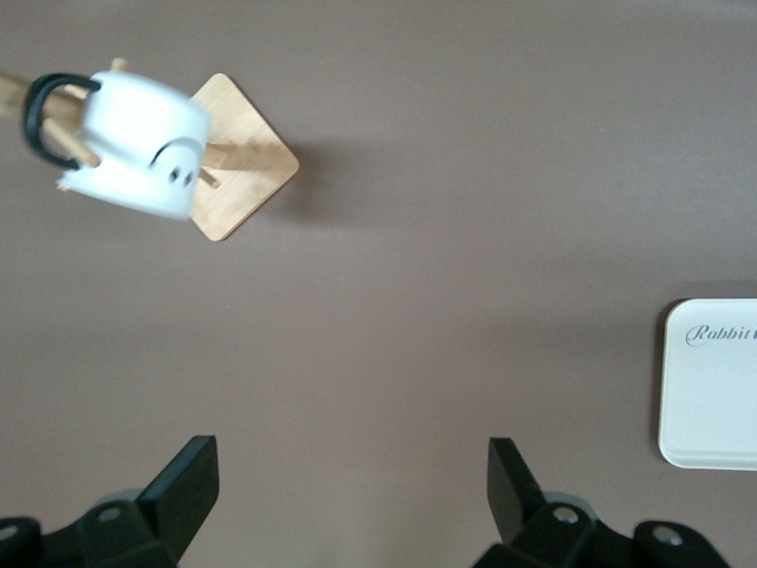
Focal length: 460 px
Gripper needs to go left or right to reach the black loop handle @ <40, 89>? Left
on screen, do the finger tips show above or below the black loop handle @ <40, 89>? Below
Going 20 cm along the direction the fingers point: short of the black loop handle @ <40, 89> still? No
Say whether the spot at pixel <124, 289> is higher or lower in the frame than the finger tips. Higher
